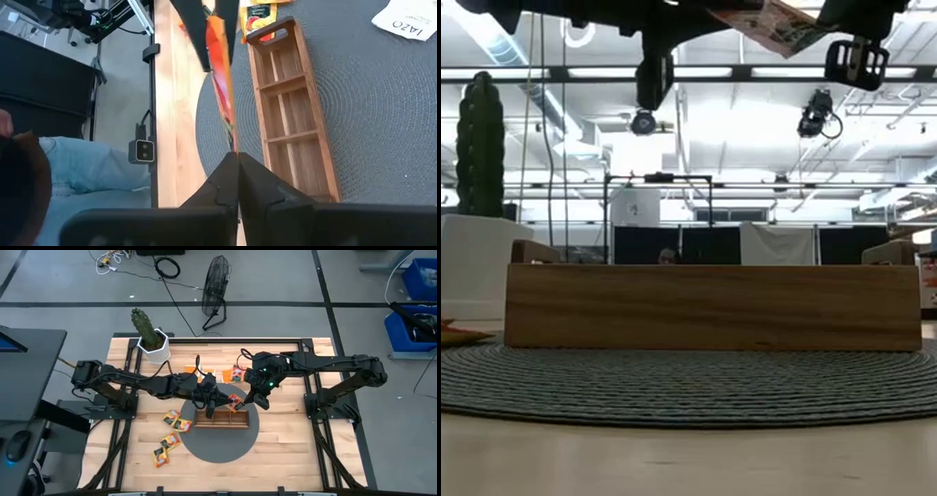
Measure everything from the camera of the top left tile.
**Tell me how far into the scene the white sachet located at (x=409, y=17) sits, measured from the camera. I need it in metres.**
approximately 0.268 meters

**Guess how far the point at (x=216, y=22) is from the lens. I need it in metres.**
approximately 0.099 meters

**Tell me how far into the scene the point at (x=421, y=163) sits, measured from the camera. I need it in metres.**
approximately 0.241 meters

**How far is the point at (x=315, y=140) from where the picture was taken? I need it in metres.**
approximately 0.301 meters

